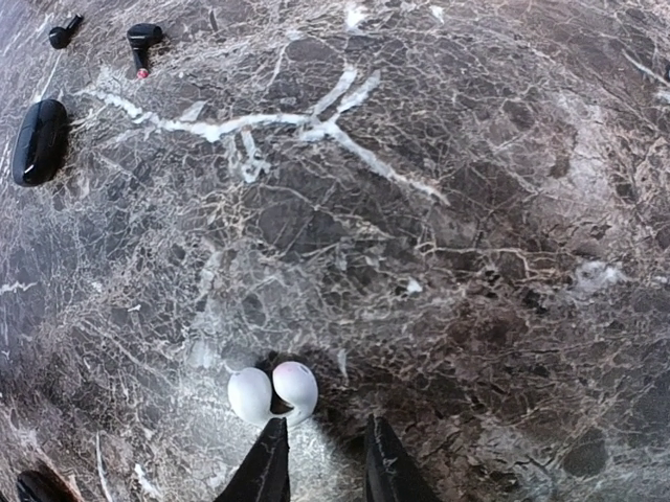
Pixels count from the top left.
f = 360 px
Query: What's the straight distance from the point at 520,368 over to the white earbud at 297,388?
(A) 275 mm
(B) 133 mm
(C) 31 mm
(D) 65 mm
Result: D
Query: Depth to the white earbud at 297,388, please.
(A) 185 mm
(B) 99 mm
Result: B
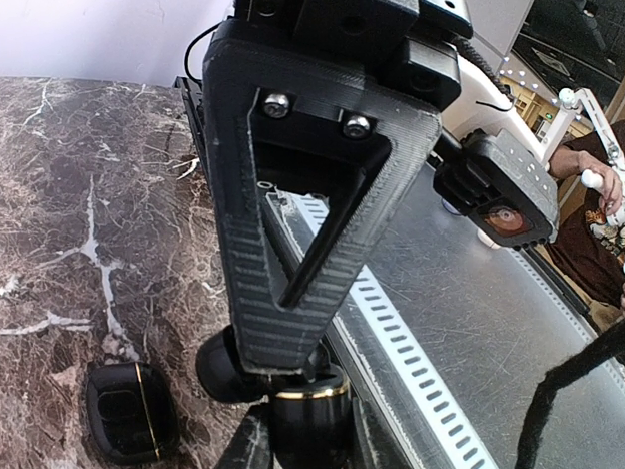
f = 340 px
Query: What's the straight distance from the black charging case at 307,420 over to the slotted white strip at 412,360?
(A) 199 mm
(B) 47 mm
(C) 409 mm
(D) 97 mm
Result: A
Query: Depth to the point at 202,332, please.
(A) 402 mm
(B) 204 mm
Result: B
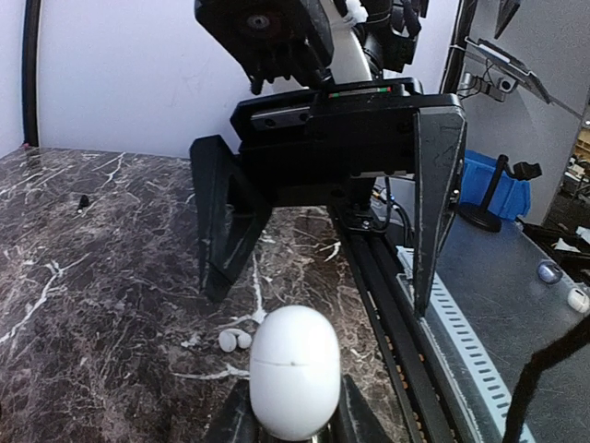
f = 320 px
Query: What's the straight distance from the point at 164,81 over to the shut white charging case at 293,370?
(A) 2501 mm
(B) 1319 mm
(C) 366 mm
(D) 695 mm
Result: D
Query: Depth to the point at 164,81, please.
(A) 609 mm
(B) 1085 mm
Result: A
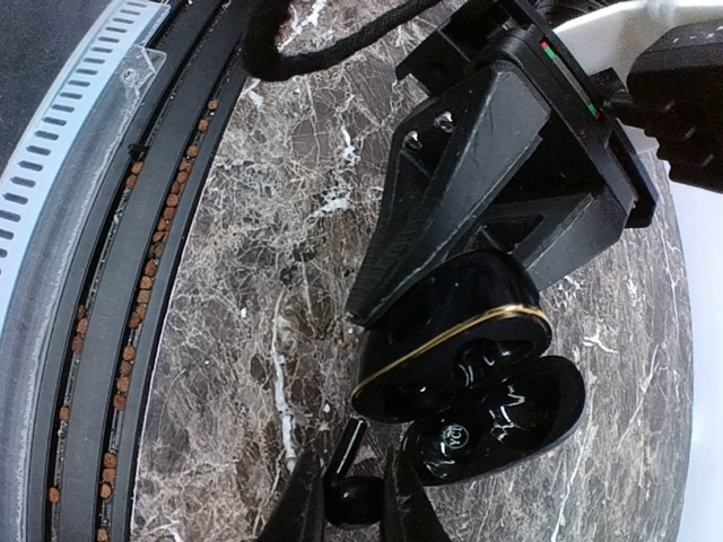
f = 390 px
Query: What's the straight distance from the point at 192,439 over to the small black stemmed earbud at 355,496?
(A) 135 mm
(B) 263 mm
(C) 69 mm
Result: A
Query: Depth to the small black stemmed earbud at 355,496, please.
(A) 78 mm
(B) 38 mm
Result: A
